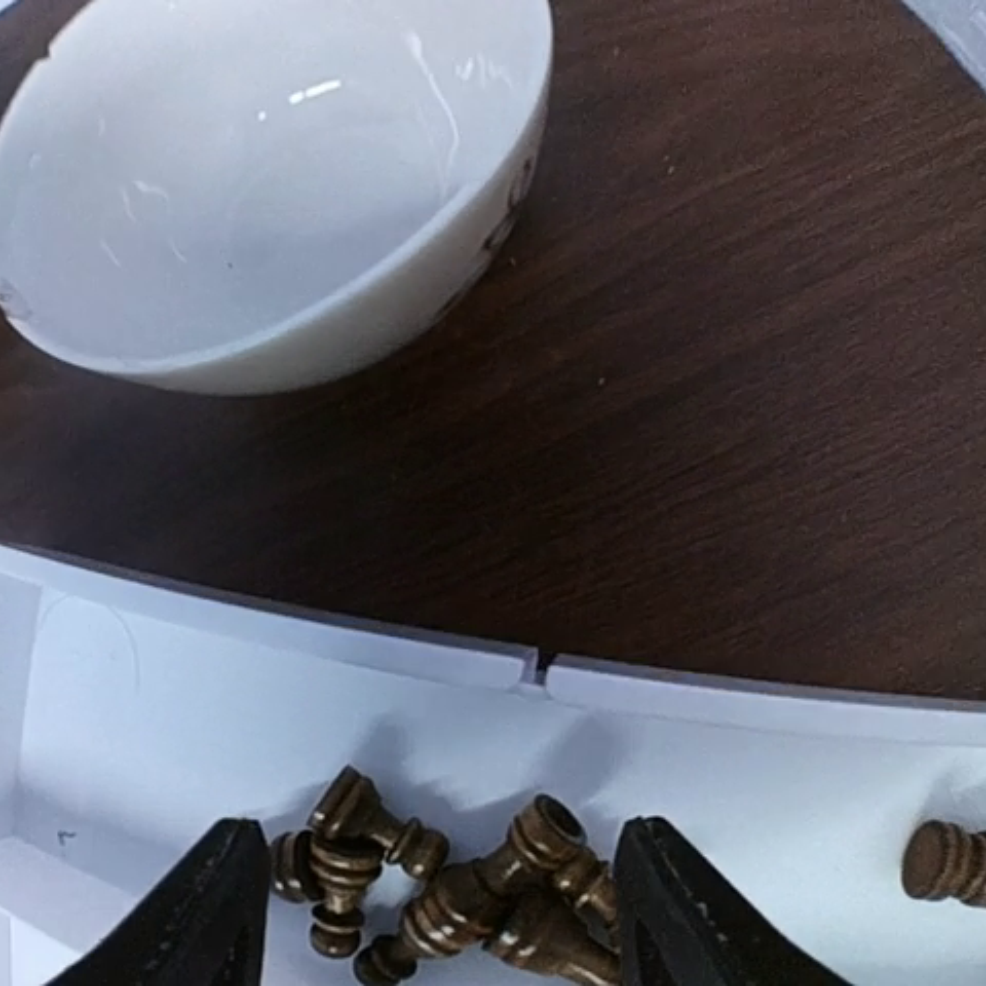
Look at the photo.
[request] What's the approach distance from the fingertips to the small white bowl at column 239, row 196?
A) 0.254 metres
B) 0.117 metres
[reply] B
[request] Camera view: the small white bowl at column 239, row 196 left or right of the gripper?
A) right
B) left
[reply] B
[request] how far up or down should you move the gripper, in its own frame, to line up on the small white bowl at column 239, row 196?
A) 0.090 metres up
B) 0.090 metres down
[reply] A
